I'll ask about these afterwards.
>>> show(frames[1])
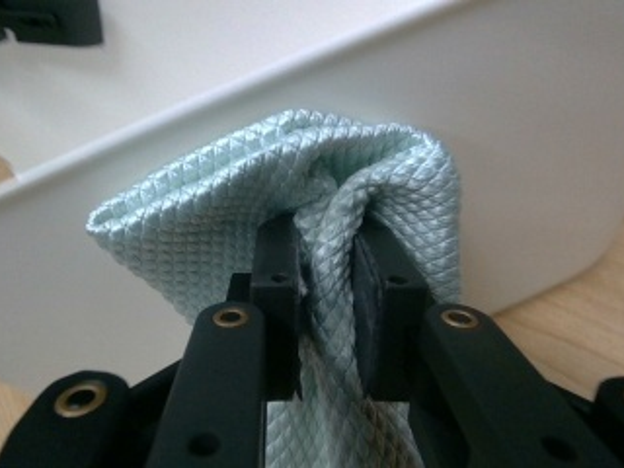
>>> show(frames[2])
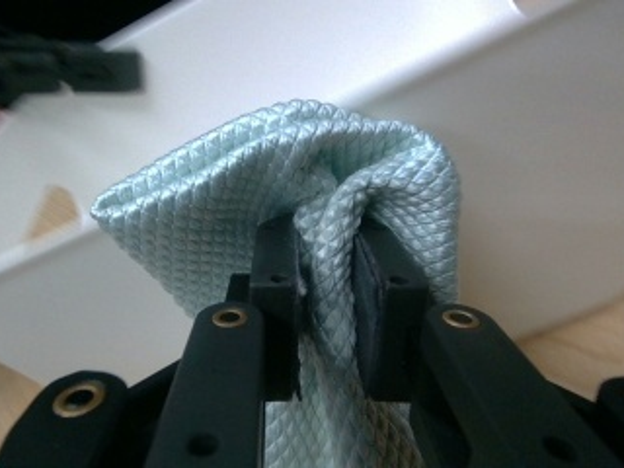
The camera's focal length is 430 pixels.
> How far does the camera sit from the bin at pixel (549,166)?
Approx. 13.2 centimeters
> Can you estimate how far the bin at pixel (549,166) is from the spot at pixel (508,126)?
Approx. 2.3 centimeters
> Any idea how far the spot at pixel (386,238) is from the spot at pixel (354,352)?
Approx. 2.5 centimeters
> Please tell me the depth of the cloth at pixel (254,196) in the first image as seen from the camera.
Approx. 9.0 centimeters
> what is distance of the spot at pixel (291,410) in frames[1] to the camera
Approx. 8.9 centimeters
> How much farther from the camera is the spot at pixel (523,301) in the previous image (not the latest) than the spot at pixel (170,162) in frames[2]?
10.7 centimeters
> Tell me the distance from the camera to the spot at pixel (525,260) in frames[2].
Approx. 15.7 centimeters
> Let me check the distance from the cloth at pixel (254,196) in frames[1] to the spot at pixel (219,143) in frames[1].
Approx. 1.3 centimeters
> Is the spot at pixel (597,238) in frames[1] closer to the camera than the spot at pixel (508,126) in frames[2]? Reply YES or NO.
NO
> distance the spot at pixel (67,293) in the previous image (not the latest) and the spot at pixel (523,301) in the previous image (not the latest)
Approx. 18.3 centimeters
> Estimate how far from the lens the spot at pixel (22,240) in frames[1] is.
Approx. 9.3 centimeters
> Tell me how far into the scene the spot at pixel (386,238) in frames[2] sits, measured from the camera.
Approx. 9.2 centimeters
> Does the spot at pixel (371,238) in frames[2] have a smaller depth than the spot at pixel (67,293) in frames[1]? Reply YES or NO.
YES
